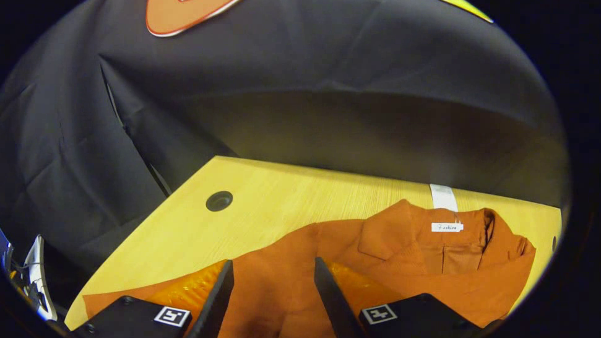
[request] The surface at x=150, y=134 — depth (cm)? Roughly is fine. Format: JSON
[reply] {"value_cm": 42}
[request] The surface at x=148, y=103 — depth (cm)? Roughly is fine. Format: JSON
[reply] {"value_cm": 35}
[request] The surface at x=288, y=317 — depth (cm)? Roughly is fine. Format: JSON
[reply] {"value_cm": 16}
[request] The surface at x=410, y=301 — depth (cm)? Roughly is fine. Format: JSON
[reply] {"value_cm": 7}
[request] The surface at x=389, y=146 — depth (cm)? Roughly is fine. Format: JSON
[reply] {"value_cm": 28}
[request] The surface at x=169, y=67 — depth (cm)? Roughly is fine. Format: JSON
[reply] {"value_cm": 25}
